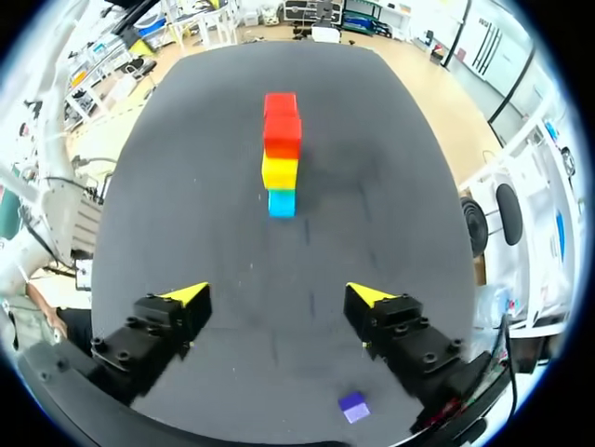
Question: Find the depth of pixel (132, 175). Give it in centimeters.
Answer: It's 28.0 centimeters away.

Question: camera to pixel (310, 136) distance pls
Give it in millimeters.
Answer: Around 292 millimeters.

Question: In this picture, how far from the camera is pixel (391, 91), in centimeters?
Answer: Close to 33.9 centimeters.

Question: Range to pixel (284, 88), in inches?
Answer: 13.2 inches from the camera.

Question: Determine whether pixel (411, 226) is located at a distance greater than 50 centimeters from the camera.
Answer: No.

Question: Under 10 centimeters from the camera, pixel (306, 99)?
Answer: No.

